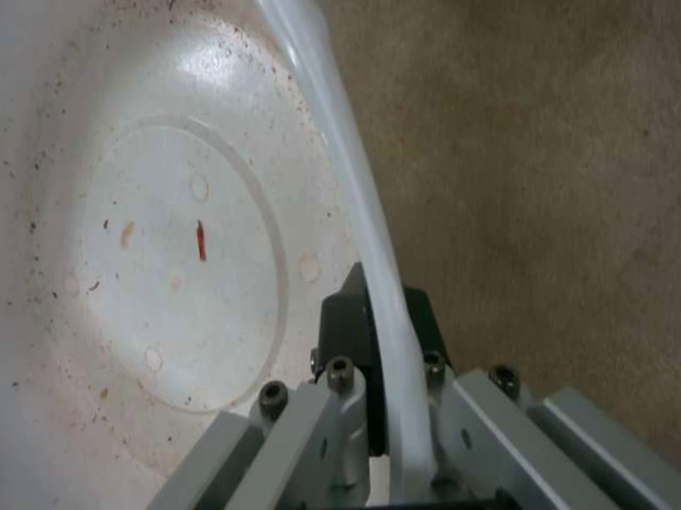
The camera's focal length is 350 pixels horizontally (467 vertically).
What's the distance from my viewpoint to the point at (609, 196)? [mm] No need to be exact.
583
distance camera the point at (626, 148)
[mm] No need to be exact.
570
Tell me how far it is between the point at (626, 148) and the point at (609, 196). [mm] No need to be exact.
62
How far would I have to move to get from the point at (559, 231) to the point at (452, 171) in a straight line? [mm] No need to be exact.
200
